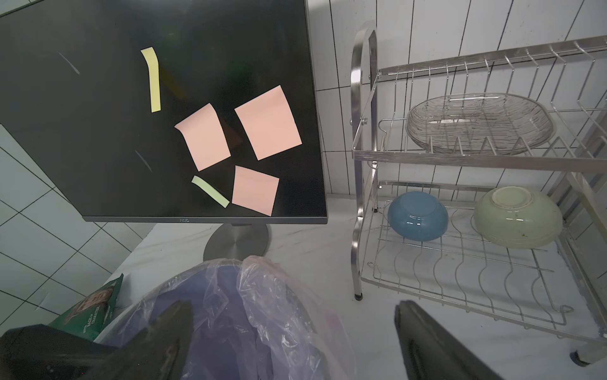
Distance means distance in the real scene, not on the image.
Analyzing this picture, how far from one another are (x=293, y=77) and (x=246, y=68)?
0.063 meters

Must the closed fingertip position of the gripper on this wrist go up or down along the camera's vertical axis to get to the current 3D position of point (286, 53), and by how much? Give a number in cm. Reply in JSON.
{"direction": "up", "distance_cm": 20.5}

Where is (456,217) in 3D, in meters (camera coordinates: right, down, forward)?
(0.394, 0.062, 0.516)

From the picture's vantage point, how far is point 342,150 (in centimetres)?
58.5

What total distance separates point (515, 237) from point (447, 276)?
0.431ft

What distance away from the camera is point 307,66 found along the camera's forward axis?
25.9 cm

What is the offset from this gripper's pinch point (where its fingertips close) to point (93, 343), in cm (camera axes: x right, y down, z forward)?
(-16.1, 6.3, 7.2)

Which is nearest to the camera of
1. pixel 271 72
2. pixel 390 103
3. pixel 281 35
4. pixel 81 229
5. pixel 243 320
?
pixel 281 35

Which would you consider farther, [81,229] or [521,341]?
[81,229]

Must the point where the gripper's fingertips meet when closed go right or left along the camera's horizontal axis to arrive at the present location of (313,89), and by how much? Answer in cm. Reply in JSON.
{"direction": "right", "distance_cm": 2.2}

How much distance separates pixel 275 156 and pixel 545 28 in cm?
45.0

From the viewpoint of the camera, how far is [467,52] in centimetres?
37.1

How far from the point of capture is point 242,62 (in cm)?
27.3

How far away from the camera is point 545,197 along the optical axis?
1.172ft

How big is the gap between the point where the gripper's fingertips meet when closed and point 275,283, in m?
0.125

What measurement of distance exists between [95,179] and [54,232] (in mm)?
361

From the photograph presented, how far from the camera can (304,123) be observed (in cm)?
29.8

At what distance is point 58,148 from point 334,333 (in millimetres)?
574

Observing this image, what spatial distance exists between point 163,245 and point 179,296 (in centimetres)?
55.7

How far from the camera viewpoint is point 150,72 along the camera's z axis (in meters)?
0.300

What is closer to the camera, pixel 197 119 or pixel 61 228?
pixel 197 119

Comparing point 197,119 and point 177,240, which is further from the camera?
point 177,240

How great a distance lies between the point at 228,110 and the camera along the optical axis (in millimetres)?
310

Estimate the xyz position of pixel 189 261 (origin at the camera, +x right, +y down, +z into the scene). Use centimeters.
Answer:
(-31.7, 19.9, 63.3)

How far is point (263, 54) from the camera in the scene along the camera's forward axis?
264 mm

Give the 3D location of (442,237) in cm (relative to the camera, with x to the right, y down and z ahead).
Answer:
(34.2, 10.2, 49.1)

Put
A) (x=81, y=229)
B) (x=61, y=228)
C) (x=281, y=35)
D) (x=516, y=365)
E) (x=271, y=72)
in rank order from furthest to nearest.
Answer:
(x=81, y=229)
(x=61, y=228)
(x=516, y=365)
(x=271, y=72)
(x=281, y=35)
